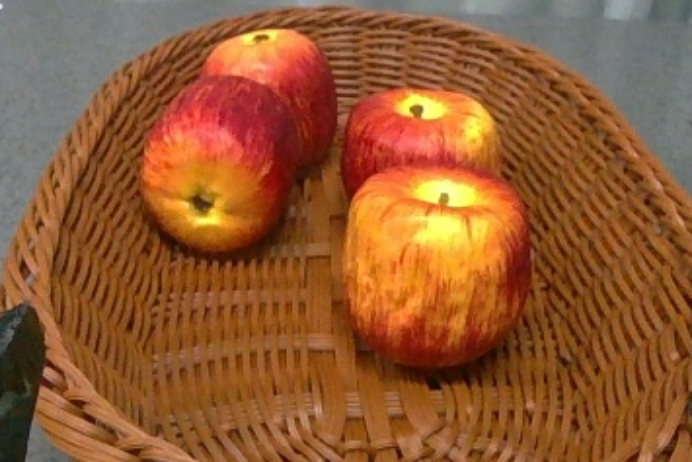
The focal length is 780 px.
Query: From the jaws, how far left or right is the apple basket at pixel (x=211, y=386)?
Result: 3.5 cm to the left
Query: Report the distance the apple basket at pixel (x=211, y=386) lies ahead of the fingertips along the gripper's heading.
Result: 12.0 cm
